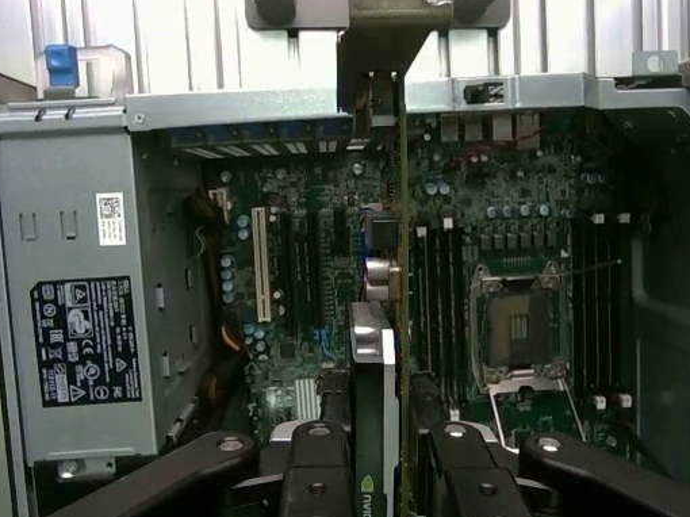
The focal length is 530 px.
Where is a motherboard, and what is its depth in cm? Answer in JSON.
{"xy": [518, 215], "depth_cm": 41.2}
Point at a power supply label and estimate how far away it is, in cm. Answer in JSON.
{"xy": [83, 317], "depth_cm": 26.4}
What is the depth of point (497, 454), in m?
0.106
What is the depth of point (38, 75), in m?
0.283
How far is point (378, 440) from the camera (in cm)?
12.8
